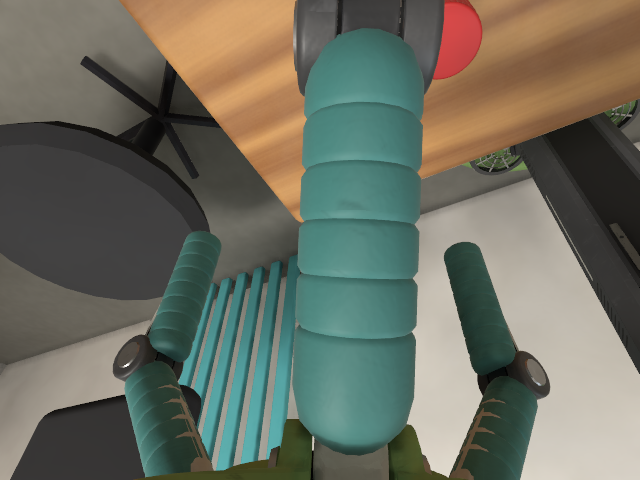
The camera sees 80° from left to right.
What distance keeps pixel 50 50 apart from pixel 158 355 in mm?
1246

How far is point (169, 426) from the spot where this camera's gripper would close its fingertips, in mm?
84

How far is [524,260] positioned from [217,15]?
1.082 meters

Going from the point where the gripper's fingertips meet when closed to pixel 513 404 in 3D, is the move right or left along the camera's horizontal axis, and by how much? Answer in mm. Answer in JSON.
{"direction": "right", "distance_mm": 46}

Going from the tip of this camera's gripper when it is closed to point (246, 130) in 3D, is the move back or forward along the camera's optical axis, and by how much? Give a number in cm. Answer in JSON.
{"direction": "forward", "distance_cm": 19.0}

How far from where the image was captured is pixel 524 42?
0.263m

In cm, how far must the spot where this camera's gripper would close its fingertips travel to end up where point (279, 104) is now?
19.7

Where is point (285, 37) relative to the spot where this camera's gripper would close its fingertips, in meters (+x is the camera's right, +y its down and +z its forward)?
(-0.030, -0.122, 0.136)

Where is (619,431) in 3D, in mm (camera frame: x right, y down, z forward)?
(600, 384, 771)

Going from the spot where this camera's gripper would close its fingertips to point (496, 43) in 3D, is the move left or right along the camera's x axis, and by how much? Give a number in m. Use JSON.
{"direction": "right", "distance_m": 0.115}

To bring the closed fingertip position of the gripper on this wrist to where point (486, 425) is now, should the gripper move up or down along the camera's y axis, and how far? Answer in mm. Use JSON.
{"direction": "down", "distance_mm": 65}

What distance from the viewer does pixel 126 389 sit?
0.356 feet

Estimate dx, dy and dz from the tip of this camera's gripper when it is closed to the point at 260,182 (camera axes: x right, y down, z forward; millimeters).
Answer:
(-211, -180, 1196)

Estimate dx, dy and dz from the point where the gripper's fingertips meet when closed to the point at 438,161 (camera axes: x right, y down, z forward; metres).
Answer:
(0.098, -0.051, 0.206)

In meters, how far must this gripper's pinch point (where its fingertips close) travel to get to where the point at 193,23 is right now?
0.206

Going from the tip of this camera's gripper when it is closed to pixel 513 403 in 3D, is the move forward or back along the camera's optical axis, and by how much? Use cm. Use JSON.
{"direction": "back", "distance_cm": 2.6}

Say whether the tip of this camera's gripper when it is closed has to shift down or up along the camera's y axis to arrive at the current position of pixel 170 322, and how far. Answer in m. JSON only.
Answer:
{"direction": "down", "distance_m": 0.043}

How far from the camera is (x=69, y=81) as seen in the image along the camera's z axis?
1.082m

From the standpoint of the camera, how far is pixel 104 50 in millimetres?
1016

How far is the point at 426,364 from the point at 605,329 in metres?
0.424
